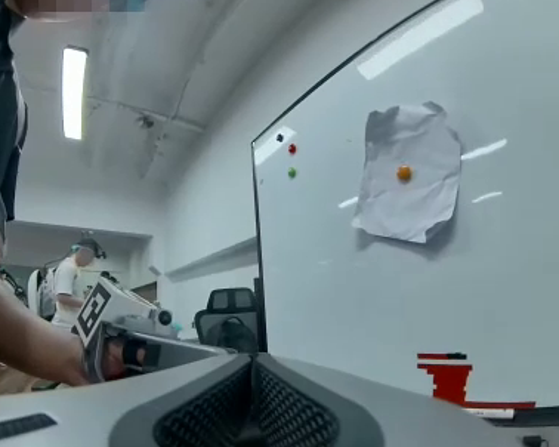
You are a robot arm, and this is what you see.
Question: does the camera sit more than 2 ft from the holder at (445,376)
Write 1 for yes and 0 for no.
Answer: 0

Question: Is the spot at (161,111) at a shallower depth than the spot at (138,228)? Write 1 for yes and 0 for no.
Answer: 1

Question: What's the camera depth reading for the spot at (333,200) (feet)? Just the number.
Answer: 2.0

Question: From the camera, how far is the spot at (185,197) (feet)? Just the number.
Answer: 9.1

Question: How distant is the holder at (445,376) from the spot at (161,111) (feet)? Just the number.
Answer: 10.1

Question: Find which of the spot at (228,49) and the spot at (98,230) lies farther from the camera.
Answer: spot at (98,230)

